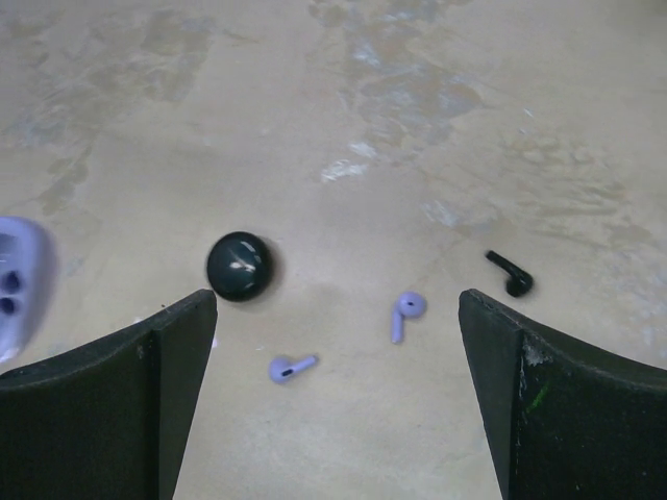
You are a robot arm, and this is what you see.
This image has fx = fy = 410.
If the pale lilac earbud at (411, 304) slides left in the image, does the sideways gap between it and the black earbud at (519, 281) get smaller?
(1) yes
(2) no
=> (2) no
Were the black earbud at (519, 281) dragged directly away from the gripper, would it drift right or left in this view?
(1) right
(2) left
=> (1) right
